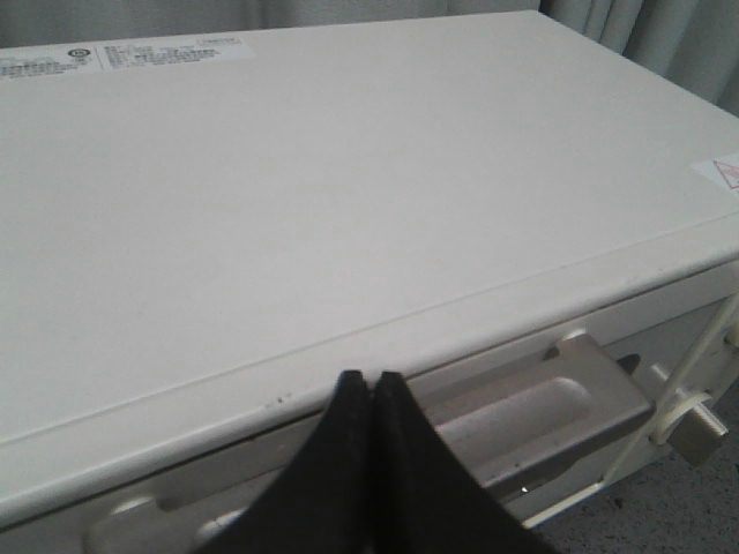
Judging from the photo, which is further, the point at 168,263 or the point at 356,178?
the point at 356,178

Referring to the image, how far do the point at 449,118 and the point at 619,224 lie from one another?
85 mm

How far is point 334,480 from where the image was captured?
0.07 metres

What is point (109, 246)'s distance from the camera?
0.491 feet

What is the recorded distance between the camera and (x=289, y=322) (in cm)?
13.0

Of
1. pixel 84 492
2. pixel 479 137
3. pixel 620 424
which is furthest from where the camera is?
pixel 479 137

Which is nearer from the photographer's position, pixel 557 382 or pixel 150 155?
pixel 557 382

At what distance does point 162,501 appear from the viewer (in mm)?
111

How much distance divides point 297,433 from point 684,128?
216mm

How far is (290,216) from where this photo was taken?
17.1cm

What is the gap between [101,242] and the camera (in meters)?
0.15

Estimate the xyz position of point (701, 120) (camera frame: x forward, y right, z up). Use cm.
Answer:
(25.3, 14.6, 5.9)

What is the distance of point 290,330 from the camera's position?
128 mm

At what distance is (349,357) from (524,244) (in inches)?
2.73

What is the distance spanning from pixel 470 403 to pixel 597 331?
5.0 cm

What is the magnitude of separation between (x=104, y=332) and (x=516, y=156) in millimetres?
153

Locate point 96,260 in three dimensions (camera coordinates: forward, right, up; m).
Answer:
(0.144, -0.069, -0.002)

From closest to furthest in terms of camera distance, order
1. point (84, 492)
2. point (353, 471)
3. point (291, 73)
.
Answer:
point (353, 471) < point (84, 492) < point (291, 73)

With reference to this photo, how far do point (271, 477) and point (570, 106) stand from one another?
0.676 feet

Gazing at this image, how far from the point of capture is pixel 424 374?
12.7cm

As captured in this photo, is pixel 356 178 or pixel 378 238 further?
pixel 356 178

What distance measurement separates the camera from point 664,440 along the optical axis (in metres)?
0.26

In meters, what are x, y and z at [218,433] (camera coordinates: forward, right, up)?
(0.108, -0.029, -0.034)
